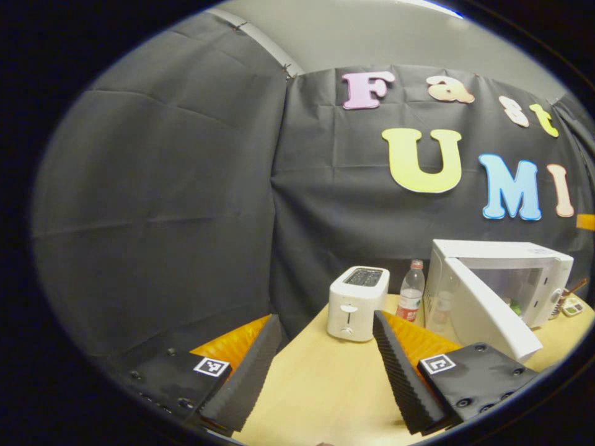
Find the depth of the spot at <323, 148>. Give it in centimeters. 83 cm
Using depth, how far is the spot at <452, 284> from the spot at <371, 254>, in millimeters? 462 mm
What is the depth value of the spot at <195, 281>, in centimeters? 55 cm
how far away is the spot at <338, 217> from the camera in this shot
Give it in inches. 31 in
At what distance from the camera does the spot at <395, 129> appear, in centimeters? 70 cm
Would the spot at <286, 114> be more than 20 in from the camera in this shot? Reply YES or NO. YES
